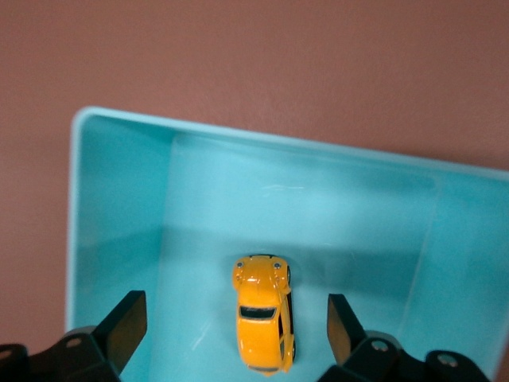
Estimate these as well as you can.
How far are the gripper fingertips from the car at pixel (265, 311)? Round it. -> roughly 7 cm
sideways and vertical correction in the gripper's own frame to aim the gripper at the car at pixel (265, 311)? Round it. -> 2 cm to the right, 3 cm down
